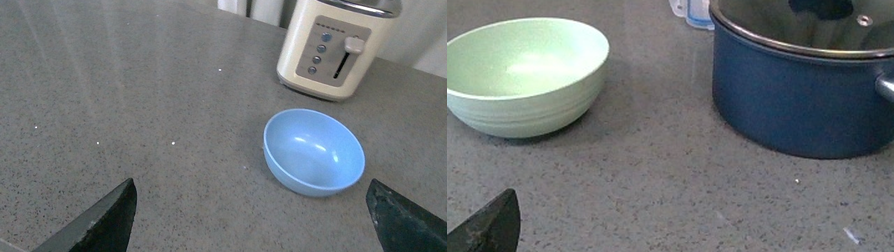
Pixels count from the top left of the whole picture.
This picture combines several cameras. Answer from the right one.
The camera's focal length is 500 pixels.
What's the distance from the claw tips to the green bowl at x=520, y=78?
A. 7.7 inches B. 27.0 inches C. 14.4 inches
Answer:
C.
